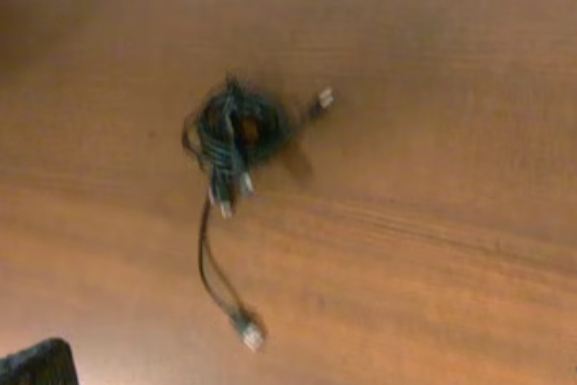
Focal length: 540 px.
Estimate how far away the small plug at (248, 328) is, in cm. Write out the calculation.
True size ≈ 3.6 cm
Edge pixels: (237, 311), (261, 347)
Apparent size = √((261 - 237)² + (347 - 311)²) = 43 px
Depth = focal length · true size / apparent size = 540 · 3.6 / 43 = 45.2 cm
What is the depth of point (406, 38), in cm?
49.5
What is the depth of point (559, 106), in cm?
42.1
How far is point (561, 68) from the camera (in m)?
0.432
